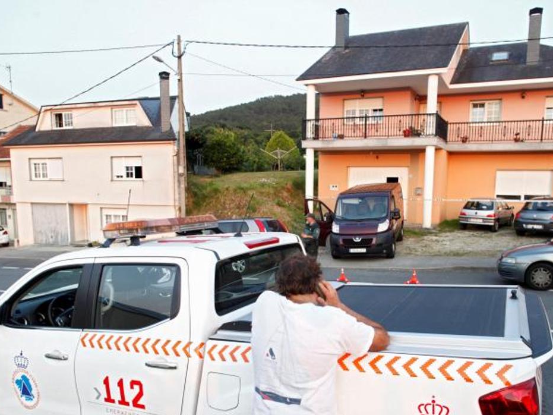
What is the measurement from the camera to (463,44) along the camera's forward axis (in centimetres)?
2011

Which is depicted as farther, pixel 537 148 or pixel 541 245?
pixel 537 148

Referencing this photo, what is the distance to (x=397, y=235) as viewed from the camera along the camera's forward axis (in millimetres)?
15516

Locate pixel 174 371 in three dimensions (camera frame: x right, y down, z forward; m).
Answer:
(-0.62, 1.00, 2.53)

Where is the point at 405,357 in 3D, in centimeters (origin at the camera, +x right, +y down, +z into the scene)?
(64, 74, 207)

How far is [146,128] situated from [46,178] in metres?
7.32

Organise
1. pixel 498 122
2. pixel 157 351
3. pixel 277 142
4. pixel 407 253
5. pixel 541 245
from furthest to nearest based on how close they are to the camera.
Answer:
pixel 277 142 > pixel 498 122 > pixel 407 253 > pixel 541 245 > pixel 157 351

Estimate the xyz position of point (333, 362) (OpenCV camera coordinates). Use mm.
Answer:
(275, 749, 2024)

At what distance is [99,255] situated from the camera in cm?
300

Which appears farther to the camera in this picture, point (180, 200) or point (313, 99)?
point (313, 99)

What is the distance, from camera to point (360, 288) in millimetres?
3574

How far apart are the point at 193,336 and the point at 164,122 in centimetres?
2115

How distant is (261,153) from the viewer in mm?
42076

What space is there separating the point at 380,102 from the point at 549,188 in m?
8.86

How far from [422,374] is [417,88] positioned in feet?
68.1

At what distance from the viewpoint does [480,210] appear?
1782 centimetres

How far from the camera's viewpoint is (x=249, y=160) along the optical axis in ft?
119

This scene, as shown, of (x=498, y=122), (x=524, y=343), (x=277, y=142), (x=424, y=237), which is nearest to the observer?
(x=524, y=343)

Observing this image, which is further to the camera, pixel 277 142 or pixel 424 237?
pixel 277 142

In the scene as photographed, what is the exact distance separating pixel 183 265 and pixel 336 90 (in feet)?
66.9

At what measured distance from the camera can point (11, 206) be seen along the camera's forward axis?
92.1ft

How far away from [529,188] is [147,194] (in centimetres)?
1902

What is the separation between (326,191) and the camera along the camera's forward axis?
22.1 metres
